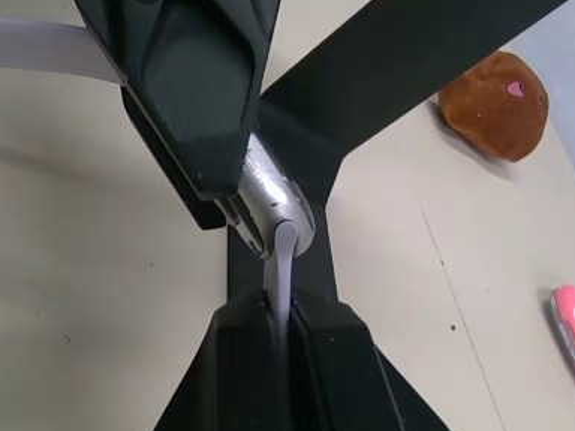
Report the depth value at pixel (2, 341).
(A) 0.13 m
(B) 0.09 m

(A)

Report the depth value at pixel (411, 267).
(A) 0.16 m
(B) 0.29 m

(B)

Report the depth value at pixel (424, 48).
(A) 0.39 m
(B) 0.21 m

(B)

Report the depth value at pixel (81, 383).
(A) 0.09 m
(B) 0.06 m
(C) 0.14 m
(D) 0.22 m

(C)

